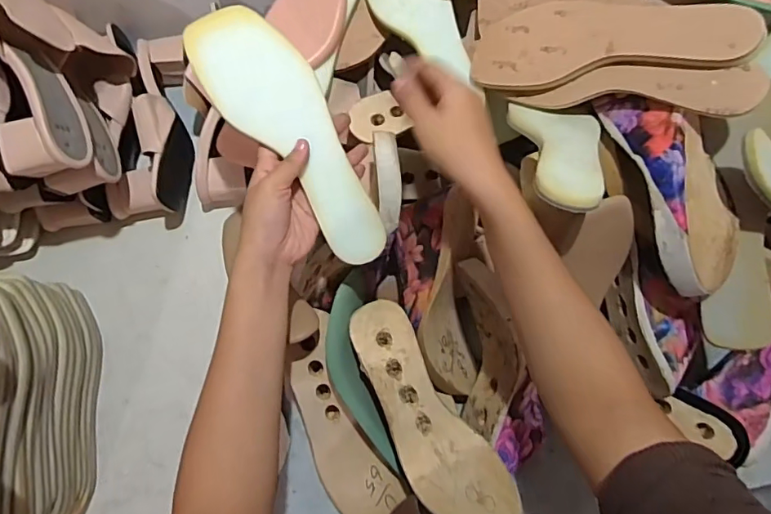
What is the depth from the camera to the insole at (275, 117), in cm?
44.0
